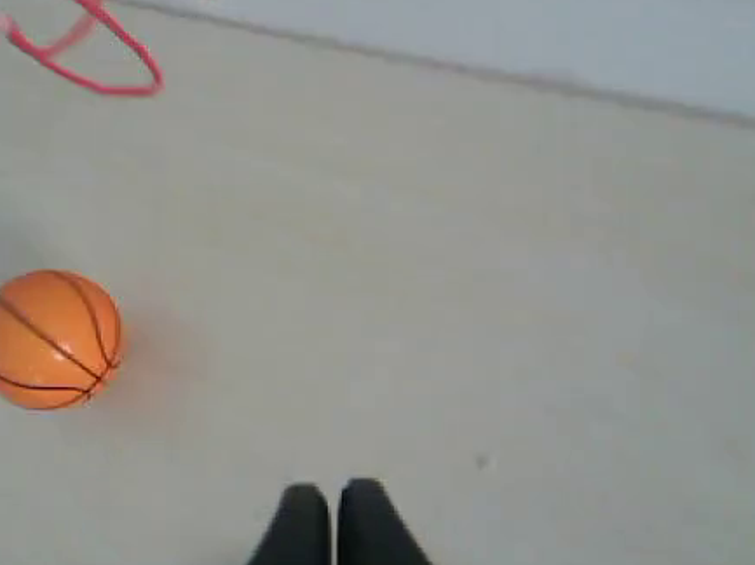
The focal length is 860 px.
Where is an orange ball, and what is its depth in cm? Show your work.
Pixel: (47, 344)
Edge pixels: (47, 271), (47, 408)
Apparent size = 408 - 271 = 137 px
Actual size: about 5.5 cm
Distance = focal length * actual size / apparent size = 860 * 5.5 / 137 = 34.5 cm
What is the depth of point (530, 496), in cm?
28.9
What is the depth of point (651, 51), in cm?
28.8
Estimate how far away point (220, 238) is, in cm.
38.2
